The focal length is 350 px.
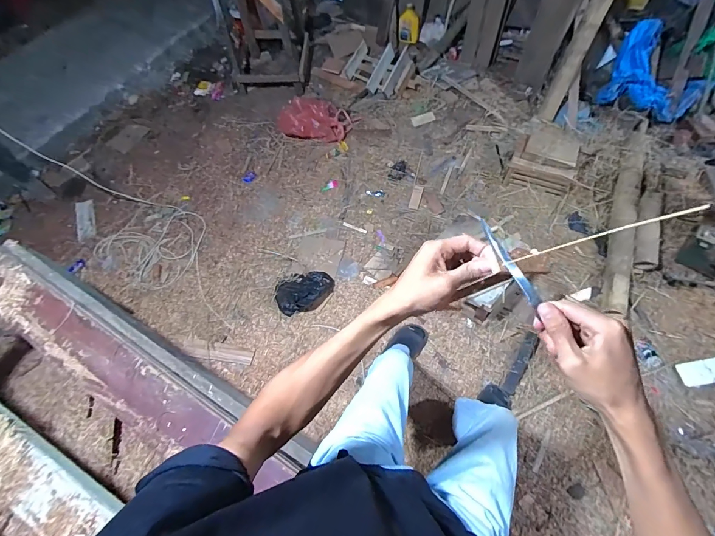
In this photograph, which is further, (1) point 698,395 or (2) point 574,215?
(2) point 574,215

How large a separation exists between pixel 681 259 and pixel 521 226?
1.784 feet

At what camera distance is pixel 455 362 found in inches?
49.81

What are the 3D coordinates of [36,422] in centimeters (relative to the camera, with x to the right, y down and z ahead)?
(-92.2, 44.5, 100.4)

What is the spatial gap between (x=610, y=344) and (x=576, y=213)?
1.327 meters

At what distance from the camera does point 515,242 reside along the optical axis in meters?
1.263

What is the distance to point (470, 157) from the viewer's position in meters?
1.630

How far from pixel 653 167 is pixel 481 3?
108.2 centimetres

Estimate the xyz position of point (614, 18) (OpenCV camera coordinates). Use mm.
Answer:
(1056, -1024, 1432)

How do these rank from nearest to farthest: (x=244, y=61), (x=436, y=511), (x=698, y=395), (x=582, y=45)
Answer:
(x=436, y=511)
(x=698, y=395)
(x=582, y=45)
(x=244, y=61)

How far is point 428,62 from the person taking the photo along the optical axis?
73.74 inches

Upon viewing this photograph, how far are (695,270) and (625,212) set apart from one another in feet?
0.979

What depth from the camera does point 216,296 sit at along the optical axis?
136.4 cm

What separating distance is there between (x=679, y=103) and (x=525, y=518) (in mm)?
1754

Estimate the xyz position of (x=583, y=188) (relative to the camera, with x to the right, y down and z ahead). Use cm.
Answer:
(92.7, -32.8, 143.3)

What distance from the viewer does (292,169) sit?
65.01 inches

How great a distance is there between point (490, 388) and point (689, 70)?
5.054 ft

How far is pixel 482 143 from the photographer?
5.379 ft

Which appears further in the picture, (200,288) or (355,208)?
(355,208)

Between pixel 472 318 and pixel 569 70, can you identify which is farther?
pixel 569 70

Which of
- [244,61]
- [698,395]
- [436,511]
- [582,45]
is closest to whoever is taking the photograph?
[436,511]

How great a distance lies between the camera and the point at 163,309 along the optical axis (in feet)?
4.315

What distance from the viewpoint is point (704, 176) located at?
1382mm
